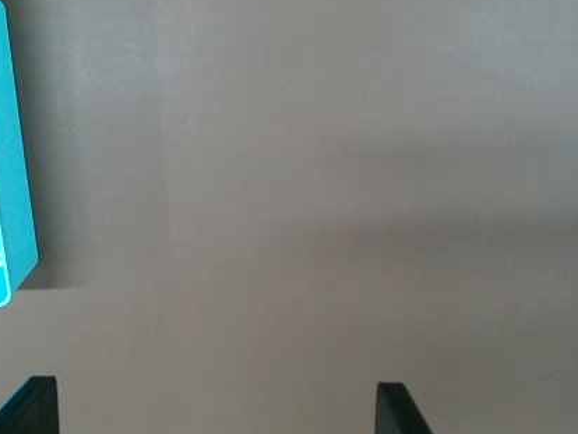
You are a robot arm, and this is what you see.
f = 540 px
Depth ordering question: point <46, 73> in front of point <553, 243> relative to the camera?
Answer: Yep.
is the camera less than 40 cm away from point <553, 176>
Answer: Nope.
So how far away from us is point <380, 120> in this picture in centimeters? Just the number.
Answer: 61.2
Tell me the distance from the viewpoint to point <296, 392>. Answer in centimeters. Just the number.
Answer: 68.2
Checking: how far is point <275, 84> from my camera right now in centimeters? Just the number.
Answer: 59.4
